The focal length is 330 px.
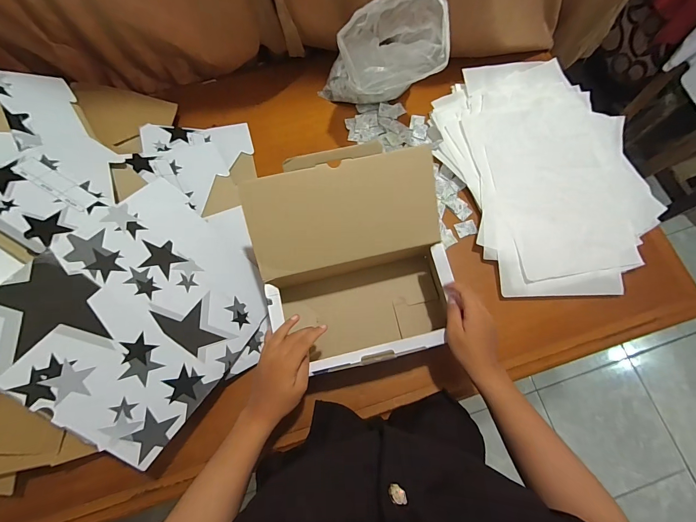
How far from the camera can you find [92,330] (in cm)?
41.8

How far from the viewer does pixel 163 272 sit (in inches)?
18.97

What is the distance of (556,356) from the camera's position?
0.557m

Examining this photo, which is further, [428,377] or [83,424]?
[428,377]

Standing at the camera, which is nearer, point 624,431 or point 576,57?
point 576,57

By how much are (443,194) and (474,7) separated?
0.317 metres

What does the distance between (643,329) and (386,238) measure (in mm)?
483

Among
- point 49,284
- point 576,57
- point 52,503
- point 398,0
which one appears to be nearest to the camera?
point 49,284

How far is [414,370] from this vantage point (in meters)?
0.552

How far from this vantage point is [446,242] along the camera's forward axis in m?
0.617

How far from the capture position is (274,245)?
1.568ft

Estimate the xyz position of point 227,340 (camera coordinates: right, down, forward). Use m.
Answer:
(-0.189, 0.124, 0.512)

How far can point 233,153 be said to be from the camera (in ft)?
2.157

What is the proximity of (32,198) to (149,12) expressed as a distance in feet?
1.162

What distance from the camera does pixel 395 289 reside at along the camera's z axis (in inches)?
22.77

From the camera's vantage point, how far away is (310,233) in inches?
19.09

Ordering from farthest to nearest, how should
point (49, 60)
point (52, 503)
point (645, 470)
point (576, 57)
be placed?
point (645, 470) > point (576, 57) > point (49, 60) > point (52, 503)

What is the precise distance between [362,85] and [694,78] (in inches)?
31.09

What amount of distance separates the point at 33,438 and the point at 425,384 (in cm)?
56.9

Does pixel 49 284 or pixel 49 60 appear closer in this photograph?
pixel 49 284

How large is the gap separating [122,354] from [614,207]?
2.751 feet

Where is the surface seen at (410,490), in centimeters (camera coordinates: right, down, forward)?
(4.6, 16.8, 23.9)

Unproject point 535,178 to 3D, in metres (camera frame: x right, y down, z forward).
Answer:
(0.363, -0.160, 0.631)
